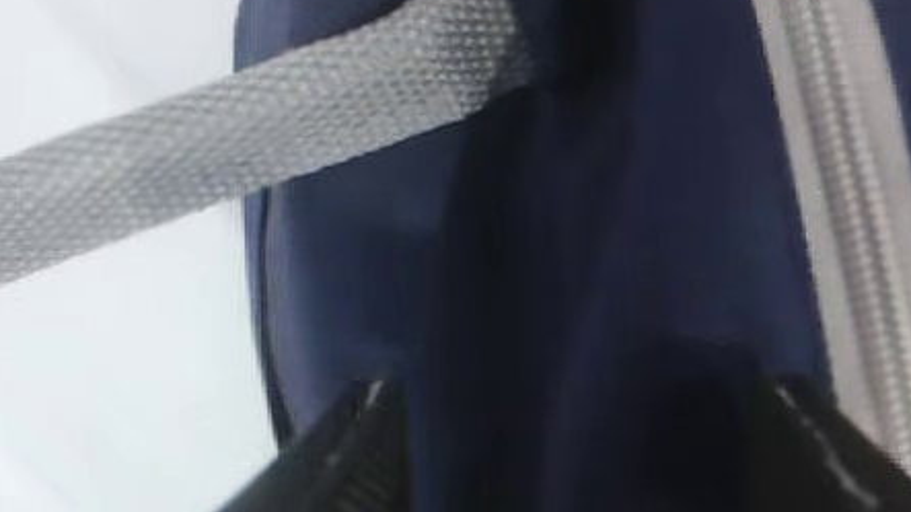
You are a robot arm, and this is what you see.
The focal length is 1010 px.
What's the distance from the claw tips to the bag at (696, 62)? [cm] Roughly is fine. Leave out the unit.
5

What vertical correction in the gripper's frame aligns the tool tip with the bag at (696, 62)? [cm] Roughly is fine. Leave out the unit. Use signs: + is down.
-5

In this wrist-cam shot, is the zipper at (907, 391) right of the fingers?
yes

